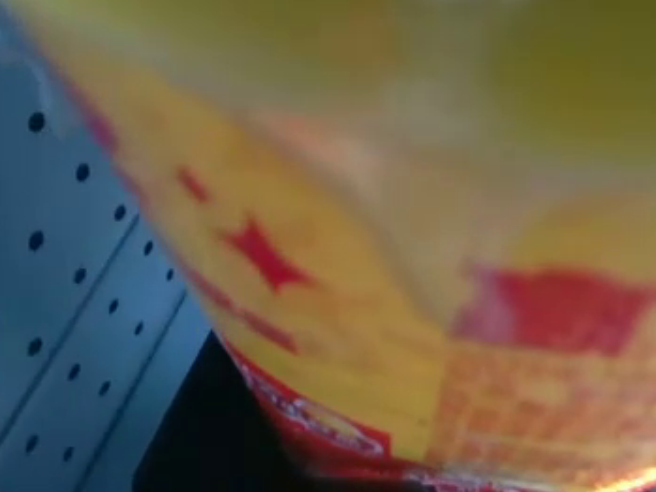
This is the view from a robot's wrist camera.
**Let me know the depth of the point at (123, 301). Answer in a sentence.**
Seen from the camera, the point at (123, 301) lies at a depth of 23.0cm.

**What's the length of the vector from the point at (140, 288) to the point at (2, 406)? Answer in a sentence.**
Measured point to point, the point at (140, 288) and the point at (2, 406) are 6.4cm apart.

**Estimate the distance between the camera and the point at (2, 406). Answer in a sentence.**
From the viewpoint of this photo, the point at (2, 406) is 18.6cm away.

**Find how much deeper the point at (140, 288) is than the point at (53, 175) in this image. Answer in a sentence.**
The range offset of the point at (140, 288) beyond the point at (53, 175) is 5.4cm.

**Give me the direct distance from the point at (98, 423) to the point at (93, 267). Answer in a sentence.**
Between the point at (98, 423) and the point at (93, 267), the distance is 6.3cm.

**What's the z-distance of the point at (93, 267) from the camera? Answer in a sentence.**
From the lens, the point at (93, 267) is about 20.9cm away.

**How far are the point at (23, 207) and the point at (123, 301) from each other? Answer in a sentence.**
The direct distance between the point at (23, 207) and the point at (123, 301) works out to 6.3cm.

